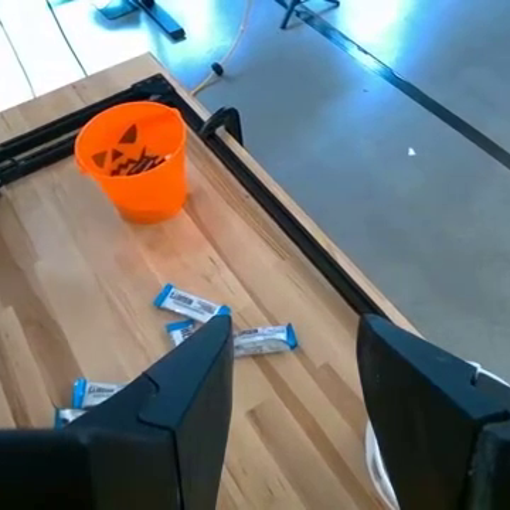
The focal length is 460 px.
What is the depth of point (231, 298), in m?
0.60
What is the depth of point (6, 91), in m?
2.26
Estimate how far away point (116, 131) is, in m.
0.67
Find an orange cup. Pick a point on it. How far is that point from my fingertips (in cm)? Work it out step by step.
Where the fingertips would meet: at (303, 333), depth ≈ 10.9 cm
Orange cup: at (131, 140), depth ≈ 68.4 cm
Ahead = object depth - fingertip depth = 68.4 - 10.9 = 57.5 cm
Right of the fingertips ≈ -20.1 cm
Down from the fingertips ≈ -18.8 cm
Total distance = √(ahead² + right² + down²) = √(57.5² + (-20.1)² + (-18.8)²) = 63.7 cm
